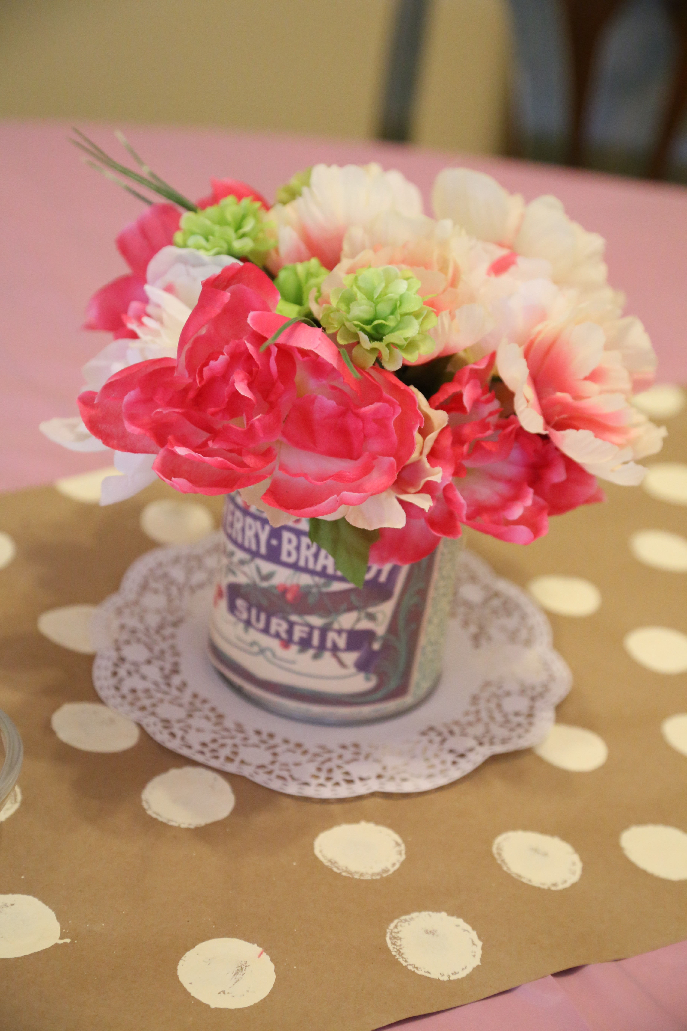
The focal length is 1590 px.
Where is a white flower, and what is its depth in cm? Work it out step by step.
Pixel: (148, 342)
Endpoints: (101, 503), (190, 248)
Size in pixels = √((190 − 101)² + (503 − 248)²) = 270 px
Actual size ≈ 10.8 cm
Depth = focal length × actual size ÷ size in pixels = 1590 × 10.8 ÷ 270 = 63.6 cm
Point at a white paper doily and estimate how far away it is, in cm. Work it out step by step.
Pixel: (311, 756)
Endpoints: (93, 669), (554, 706)
Size in pixels = √((554 − 93)² + (706 − 669)²) = 462 px
Actual size ≈ 21.5 cm
Depth = focal length × actual size ÷ size in pixels = 1590 × 21.5 ÷ 462 = 74.0 cm
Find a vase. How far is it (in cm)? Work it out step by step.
Pixel: (324, 624)
Endpoints: (215, 589), (440, 661)
Size in pixels = √((440 − 215)² + (661 − 589)²) = 236 px
Actual size ≈ 10.4 cm
Depth = focal length × actual size ÷ size in pixels = 1590 × 10.4 ÷ 236 = 70.1 cm
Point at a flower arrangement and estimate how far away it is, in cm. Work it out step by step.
Pixel: (366, 361)
Endpoints: (88, 325), (644, 387)
Size in pixels = √((644 − 88)² + (387 − 325)²) = 559 px
Actual size ≈ 22.4 cm
Depth = focal length × actual size ÷ size in pixels = 1590 × 22.4 ÷ 559 = 63.7 cm
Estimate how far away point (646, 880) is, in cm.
66.4
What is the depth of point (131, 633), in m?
0.758
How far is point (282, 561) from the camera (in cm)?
68.0
